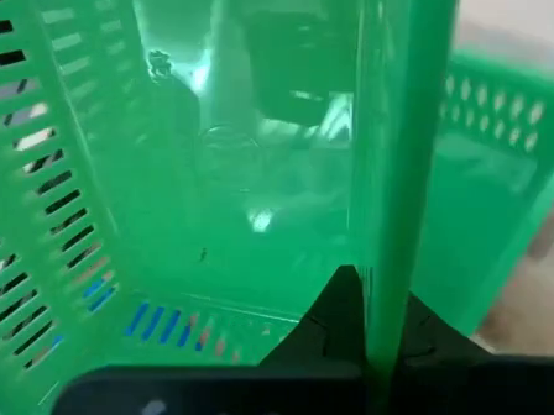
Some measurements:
Prompt: Say whether point (61, 111) sits closer to the lens than point (188, 277) does. Return a boolean.
Response: true

Prompt: distance camera point (30, 95)
A rough figure will do. Don't use digits.
Response: one hundred forty-eight millimetres

Prompt: Is point (188, 120) less than 300 millimetres out from the lens? Return a boolean.
Response: true

Prompt: Determine whether point (325, 62) is positioned farther from the camera than point (552, 241). Return a boolean.
Response: false

Prompt: I'd like the distance from the camera to point (110, 326). A rough figure will do. Don't use digits.
Response: one hundred eighty-eight millimetres

